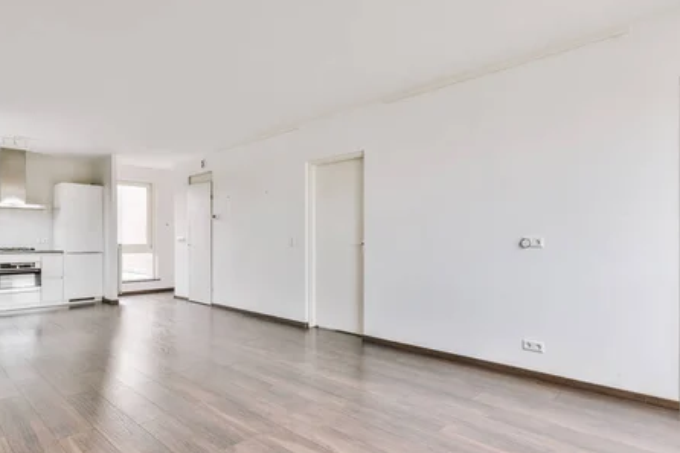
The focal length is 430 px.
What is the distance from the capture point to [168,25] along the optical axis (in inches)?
116

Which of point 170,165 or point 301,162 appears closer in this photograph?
point 301,162

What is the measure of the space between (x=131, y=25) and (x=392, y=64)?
6.63 feet

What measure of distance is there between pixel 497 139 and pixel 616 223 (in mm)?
1125

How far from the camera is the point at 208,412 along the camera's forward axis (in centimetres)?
269

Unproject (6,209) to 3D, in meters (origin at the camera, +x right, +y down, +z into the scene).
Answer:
(-5.50, -0.27, 6.84)

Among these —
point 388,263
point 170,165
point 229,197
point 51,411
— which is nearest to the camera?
point 51,411

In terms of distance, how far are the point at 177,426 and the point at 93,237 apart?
584cm

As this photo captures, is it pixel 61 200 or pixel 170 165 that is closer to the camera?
pixel 61 200

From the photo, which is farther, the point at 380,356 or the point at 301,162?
the point at 301,162

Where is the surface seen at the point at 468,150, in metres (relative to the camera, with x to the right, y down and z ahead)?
(1.14, -0.67, 3.96)

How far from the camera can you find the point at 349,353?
168 inches

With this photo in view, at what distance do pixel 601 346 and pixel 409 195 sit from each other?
6.76 feet

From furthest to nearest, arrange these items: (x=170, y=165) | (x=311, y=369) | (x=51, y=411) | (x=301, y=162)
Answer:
(x=170, y=165)
(x=301, y=162)
(x=311, y=369)
(x=51, y=411)

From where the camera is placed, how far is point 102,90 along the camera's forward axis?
4.19 meters

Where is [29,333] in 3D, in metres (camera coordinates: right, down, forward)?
(-3.73, 1.28, 4.90)

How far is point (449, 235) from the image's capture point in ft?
13.3

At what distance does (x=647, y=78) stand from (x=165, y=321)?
5.67 metres

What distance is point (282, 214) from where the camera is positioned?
226 inches

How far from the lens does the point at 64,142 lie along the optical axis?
6.39m

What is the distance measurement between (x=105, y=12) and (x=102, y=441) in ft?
8.57

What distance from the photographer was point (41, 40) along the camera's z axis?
309cm

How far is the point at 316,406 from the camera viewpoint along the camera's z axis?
9.34 feet
